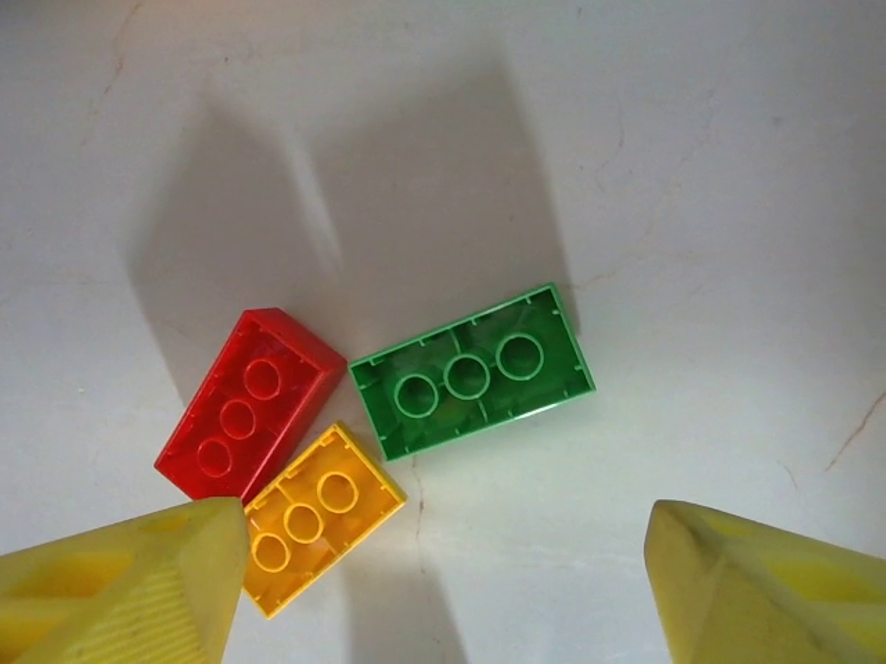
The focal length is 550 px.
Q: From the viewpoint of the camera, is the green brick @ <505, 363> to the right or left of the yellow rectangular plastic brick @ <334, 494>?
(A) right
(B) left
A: (A)
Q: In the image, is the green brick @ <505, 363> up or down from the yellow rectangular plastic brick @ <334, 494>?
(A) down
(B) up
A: (B)
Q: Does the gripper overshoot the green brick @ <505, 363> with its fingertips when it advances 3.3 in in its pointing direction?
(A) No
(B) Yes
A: (B)
